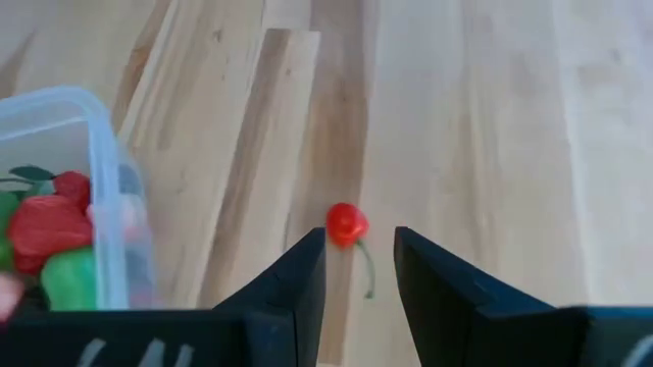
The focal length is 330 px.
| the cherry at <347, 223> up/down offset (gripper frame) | down by 3 cm |
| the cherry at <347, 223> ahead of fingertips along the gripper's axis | 7 cm |
